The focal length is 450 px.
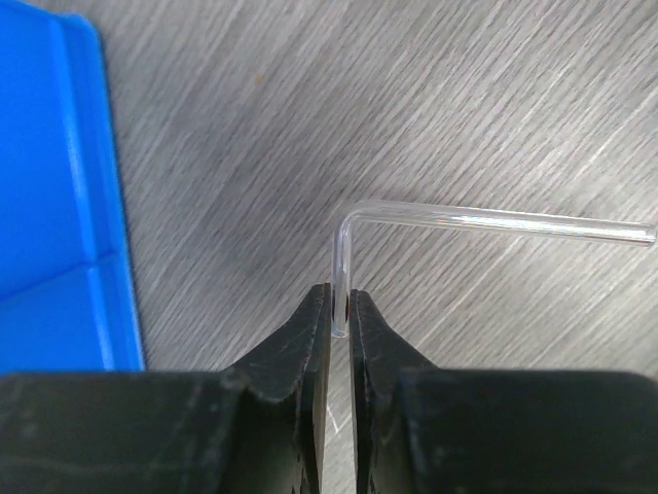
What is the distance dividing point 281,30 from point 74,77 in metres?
0.07

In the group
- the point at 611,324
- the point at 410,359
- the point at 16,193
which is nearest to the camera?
the point at 410,359

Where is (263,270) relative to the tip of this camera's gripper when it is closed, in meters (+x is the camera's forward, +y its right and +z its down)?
(0.027, -0.029, -0.008)

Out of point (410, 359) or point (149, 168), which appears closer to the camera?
point (410, 359)

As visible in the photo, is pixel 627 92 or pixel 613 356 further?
pixel 613 356

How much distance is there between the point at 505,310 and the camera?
165 millimetres

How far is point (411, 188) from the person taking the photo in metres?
0.16

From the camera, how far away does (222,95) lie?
16.3 cm

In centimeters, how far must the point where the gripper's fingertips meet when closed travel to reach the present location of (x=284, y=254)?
3.5

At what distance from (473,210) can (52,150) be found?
143 millimetres

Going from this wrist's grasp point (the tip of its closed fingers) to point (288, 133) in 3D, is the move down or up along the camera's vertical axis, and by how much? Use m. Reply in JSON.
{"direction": "up", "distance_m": 0.059}

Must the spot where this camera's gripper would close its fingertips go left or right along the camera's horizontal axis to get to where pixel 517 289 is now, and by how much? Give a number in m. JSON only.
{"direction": "right", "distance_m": 0.067}

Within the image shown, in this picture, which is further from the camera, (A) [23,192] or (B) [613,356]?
(B) [613,356]

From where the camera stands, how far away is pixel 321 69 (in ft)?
0.51

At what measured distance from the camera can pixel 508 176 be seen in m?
0.15

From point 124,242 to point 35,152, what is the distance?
4.9 centimetres

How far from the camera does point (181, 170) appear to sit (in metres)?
0.17

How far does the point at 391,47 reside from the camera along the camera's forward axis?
15.0 centimetres

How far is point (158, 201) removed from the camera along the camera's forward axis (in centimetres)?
17.7

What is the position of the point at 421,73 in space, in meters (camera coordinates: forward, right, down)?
(0.150, 0.032, -0.059)

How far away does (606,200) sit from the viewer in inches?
5.90

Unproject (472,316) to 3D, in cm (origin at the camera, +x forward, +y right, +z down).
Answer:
(16.8, 5.5, 2.7)

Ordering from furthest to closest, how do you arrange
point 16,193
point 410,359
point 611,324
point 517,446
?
point 611,324 → point 16,193 → point 410,359 → point 517,446

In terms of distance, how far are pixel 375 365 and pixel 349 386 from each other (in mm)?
108

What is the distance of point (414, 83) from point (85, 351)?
0.486 ft

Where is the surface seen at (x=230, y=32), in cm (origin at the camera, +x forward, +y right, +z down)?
(15.7, -3.4, -7.5)

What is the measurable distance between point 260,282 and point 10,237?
8.2 centimetres
